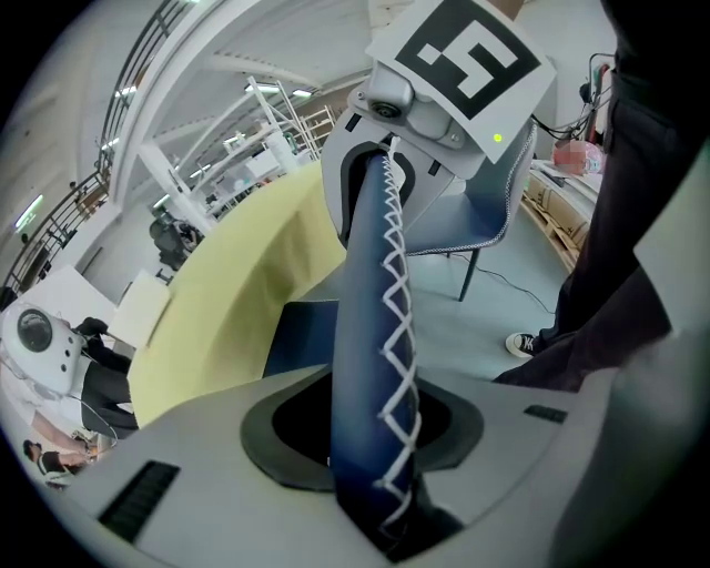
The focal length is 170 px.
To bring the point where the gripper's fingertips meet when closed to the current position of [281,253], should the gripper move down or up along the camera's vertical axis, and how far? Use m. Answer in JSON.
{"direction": "up", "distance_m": 0.108}

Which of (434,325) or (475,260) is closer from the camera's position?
(475,260)

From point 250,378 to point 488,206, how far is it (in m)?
0.814

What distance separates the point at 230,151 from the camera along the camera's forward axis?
1489 millimetres

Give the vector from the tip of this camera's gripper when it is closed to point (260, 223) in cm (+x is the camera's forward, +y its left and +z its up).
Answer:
(28.7, 26.8, 20.5)

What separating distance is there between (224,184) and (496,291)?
10.051 feet

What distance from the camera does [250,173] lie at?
1.793 metres

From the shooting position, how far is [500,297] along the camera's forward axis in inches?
30.32

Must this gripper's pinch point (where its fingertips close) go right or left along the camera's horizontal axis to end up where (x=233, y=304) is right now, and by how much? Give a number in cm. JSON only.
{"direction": "left", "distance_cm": 19.7}

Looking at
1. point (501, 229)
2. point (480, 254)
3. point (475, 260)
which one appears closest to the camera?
point (501, 229)

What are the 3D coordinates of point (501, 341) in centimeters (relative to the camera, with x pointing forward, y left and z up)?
(65.3, -71.3, -30.1)

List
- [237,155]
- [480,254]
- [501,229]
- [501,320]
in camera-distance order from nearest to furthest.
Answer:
[501,229] < [501,320] < [480,254] < [237,155]

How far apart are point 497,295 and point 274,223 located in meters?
1.090

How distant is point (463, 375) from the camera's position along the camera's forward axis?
2.123 feet

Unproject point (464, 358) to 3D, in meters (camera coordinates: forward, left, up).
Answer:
(0.680, -0.507, -0.375)

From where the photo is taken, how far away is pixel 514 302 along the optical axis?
2.385 feet

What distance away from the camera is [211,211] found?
2.053 metres

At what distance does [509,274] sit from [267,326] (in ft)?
4.013

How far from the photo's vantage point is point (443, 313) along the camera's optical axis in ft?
2.766

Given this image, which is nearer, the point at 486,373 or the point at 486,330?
the point at 486,373

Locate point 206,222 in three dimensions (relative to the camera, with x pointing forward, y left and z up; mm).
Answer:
(2191, 2562, 988)

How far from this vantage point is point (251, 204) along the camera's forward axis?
2.125 feet

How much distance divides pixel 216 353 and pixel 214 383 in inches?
1.69

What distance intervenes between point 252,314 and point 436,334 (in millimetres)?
824

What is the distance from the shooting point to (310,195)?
0.433 m

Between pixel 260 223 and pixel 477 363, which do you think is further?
pixel 477 363

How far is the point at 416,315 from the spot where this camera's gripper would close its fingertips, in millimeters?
856
